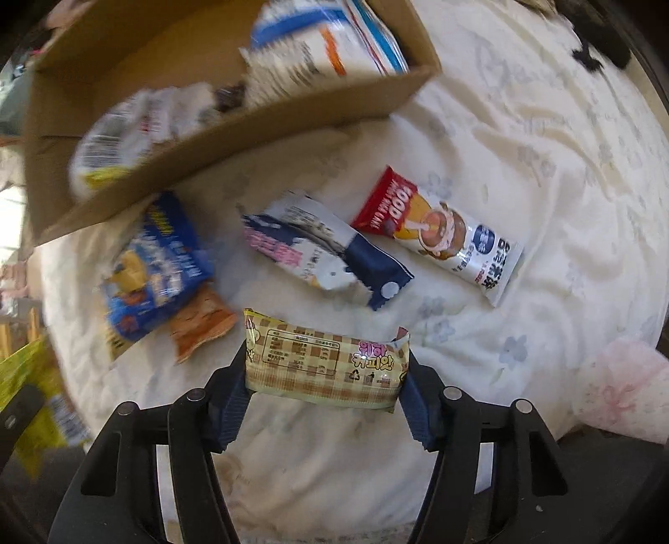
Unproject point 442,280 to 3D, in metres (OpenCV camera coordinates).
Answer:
(0.073, 0.002, 0.147)

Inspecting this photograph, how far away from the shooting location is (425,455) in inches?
5.22

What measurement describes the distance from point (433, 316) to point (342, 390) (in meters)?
0.085

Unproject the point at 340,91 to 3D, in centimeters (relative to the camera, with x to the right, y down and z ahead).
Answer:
(0.9, -10.2, 11.3)

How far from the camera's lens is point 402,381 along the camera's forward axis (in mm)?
91

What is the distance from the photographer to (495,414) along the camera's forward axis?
0.208 feet

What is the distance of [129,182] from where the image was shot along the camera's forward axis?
0.428ft

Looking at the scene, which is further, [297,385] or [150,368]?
[150,368]

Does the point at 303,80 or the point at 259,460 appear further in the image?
the point at 259,460

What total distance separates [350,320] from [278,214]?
0.078 metres

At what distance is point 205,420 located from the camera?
0.063 m

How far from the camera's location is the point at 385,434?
13.9 cm

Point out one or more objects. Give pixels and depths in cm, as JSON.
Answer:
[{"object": "navy-and-white bar", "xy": [326, 255], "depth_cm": 14.6}, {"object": "blue chip bag", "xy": [155, 268], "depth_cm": 13.9}, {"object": "small orange packet", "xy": [201, 327], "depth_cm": 15.0}, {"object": "red-and-white rice cake pack", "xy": [439, 234], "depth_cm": 14.2}, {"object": "tan checked snack bar", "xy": [326, 368], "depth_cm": 8.9}]

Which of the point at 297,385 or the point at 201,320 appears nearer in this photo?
the point at 297,385

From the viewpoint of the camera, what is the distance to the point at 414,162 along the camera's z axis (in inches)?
6.26

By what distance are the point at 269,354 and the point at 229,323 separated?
0.073 m

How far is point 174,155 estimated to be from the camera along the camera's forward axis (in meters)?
0.128

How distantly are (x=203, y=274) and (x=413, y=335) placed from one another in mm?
131
